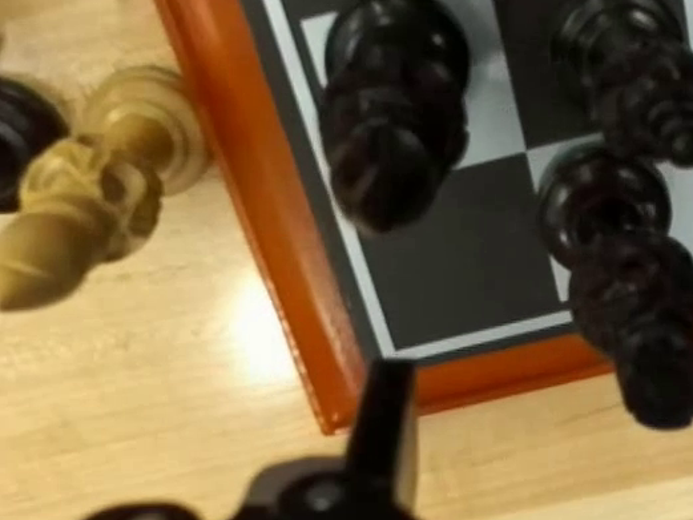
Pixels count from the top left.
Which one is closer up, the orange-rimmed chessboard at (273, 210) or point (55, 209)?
Point (55, 209).
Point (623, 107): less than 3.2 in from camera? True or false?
False.
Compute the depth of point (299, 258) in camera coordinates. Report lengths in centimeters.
24.5 cm.
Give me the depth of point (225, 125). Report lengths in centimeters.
23.1 cm.
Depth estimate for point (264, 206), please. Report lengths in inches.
9.4 in.
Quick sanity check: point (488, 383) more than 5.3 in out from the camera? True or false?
True.
